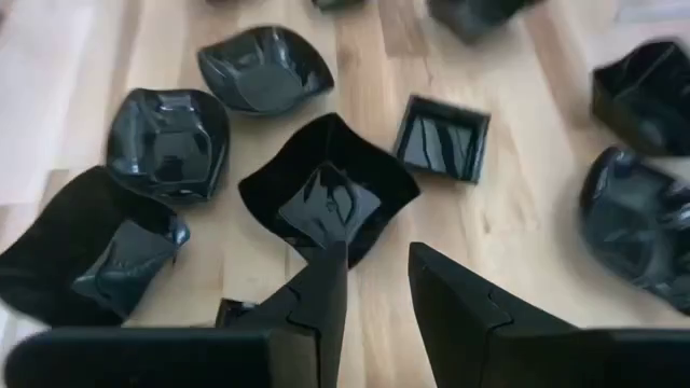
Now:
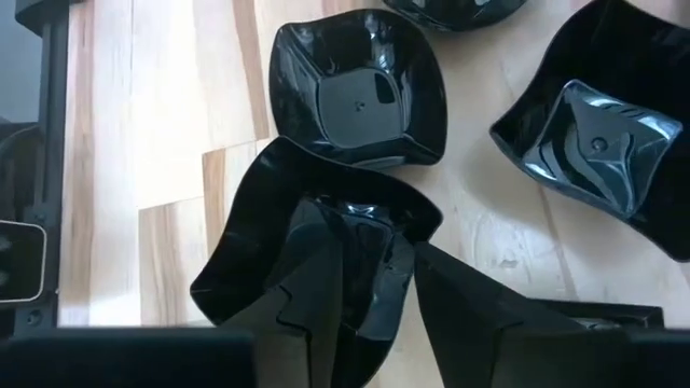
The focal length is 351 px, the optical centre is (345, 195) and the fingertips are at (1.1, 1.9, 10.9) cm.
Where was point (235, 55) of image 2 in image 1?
[102, 102]
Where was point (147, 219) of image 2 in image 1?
out of view
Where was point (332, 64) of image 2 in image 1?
[168, 121]
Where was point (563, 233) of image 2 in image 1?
[292, 266]
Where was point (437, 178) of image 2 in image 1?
[219, 215]
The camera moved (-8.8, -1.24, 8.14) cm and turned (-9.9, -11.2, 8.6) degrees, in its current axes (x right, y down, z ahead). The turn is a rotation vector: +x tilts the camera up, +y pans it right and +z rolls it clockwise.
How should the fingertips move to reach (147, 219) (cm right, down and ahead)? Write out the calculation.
Same point in image 1: out of view, so can't triangulate
Depth by eye ≈ 22.3 cm
Right of the camera = (x - centre x) * depth / focal length = (147 - 345) * 22.3 / 351 = -12.6 cm
Down from the camera = (y - centre y) * depth / focal length = (219 - 195) * 22.3 / 351 = 1.5 cm
From the fingertips = (right, down, depth) - fingertips = (-12.6, 1.5, 22.3) - (1.1, 1.9, 10.9) = (-13.7, -0.4, 11.4) cm
Would closing now pinch that exact spot? no
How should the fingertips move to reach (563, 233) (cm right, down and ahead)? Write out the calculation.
Same point in image 1: (292, 266)
Lens distortion: small
Without the rotation = (292, 266) rotated by (9.9, 11.2, -8.6) degrees = (368, 206)
Disparity in x = 368 - 563 = -195 px
Pixels from centre = 368 - 345 = 23 px
Depth = (focal length * move right - pixels from centre * move ahead) / disparity = (351 * (-8.8) - 23 * 8.14) / (-195) = (-3088.8 - 187.22) / (-195) = -3276.02 / (-195) = 16.8 cm
Right of the camera ≈ 10.6 cm
Down from the camera ≈ 1.8 cm
From the fingertips = (right, down, depth) - fingertips = (10.6, 1.8, 16.8) - (1.1, 1.9, 10.9) = (9.5, -0.1, 5.9) cm
Would closing now pinch that exact spot? no
